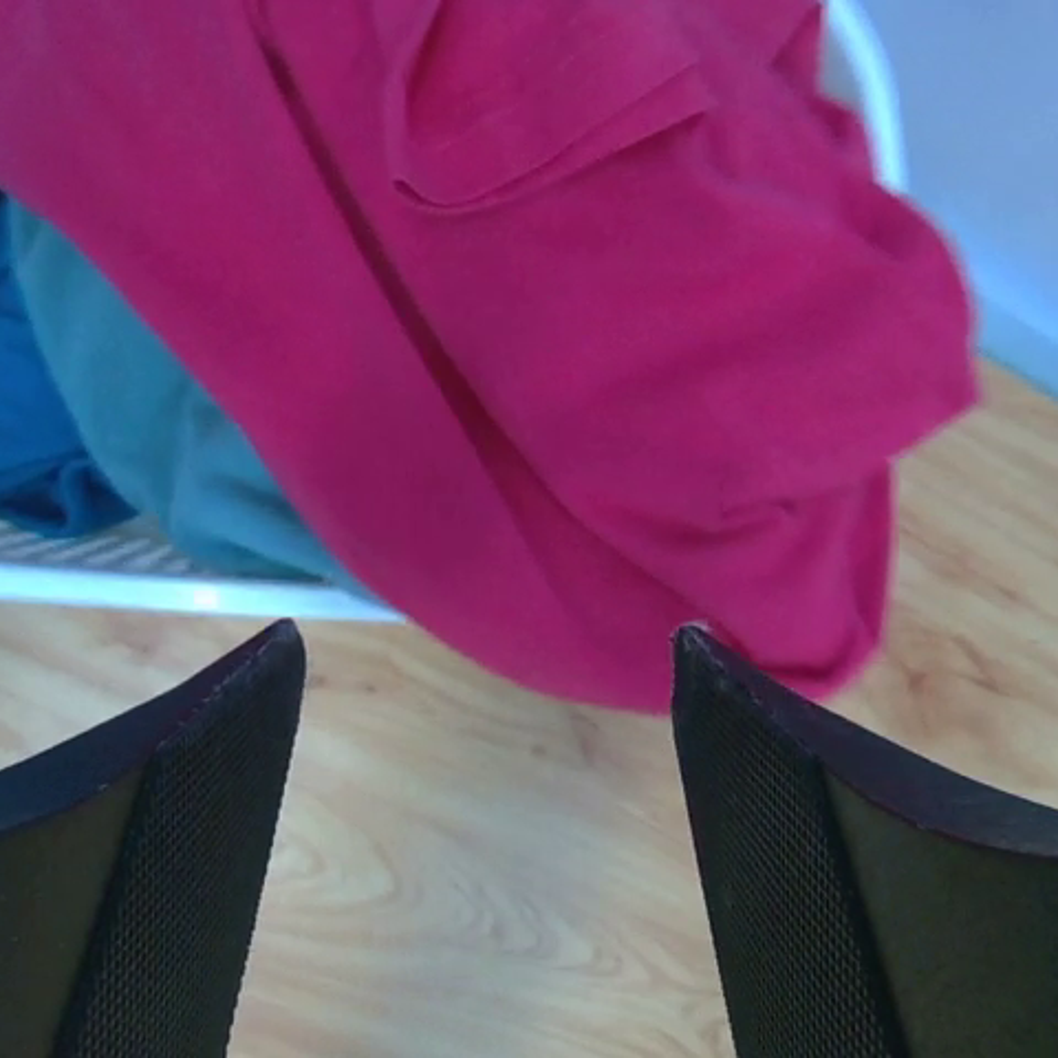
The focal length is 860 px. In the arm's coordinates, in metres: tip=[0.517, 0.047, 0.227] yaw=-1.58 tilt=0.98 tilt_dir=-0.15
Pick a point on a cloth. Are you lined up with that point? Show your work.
Cloth: at (591, 314)
Going straight down, the gripper lands at: (386, 638)
Error right in the picture ≈ 0.034 m
Error up in the picture ≈ 0.079 m
Picture right, in the arm's axes = (cos(yaw), sin(yaw)) = (cos(-1.58), sin(-1.58)) = (-0.009, -1.000)
Picture up, in the arm's axes = (-sin(yaw), cos(yaw)) = (1.000, -0.009)
Move = error right × picture right + error up × picture up = 0.034 × (-0.009, -1.000) + 0.079 × (1.000, -0.009) = (0.079, -0.035) m
Goal = tip + move = (0.517, 0.047) + (0.079, -0.035) = (0.596, 0.012) m
Distance to move = √(0.079² + (-0.035)²) = 0.086 m
Lined up (within 0.02 m)? 0.086 ≥ 0.02, so no
